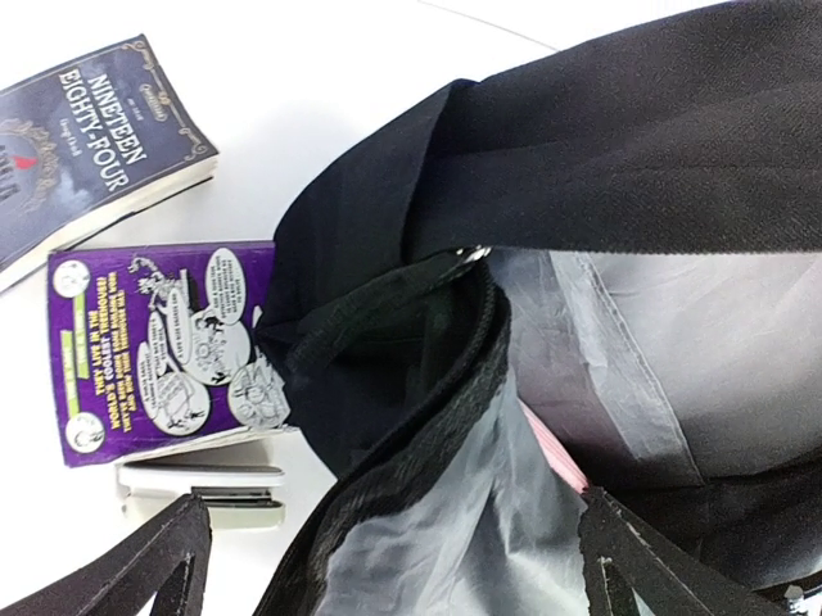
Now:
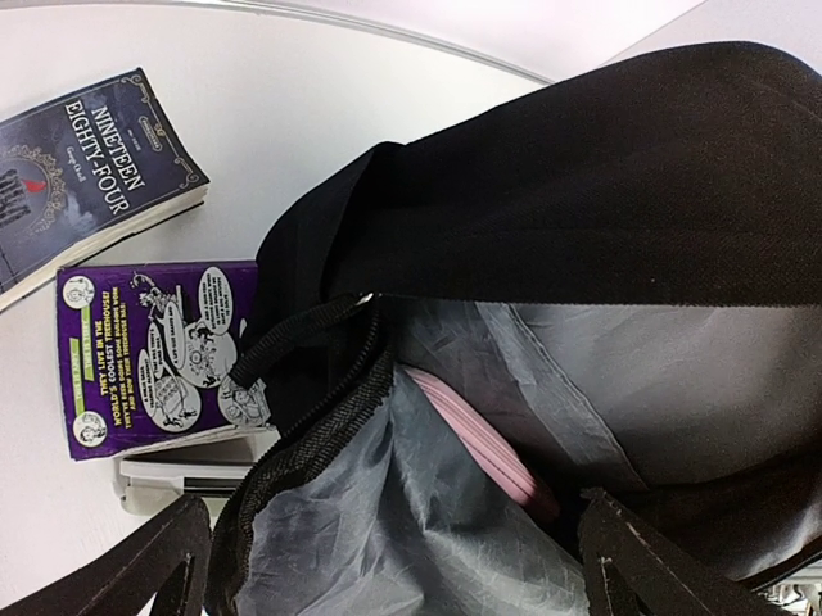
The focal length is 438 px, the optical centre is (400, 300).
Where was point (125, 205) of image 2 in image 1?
[123, 181]
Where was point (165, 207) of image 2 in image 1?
[168, 181]
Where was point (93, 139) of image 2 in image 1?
[89, 109]
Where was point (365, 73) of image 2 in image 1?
[388, 41]
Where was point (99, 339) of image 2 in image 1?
[94, 331]
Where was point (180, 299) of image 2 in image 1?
[185, 285]
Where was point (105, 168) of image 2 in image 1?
[103, 141]
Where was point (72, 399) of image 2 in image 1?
[65, 400]
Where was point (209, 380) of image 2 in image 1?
[219, 376]
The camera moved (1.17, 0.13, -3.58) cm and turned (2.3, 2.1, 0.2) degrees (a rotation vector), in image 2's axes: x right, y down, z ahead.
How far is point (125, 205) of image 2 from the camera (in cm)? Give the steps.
Match in image 1: (123, 181)
Lens distortion: too large to triangulate
Depth ≈ 26.6 cm
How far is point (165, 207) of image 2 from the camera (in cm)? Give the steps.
Match in image 1: (168, 181)
Lens distortion: too large to triangulate
Depth ≈ 28.8 cm
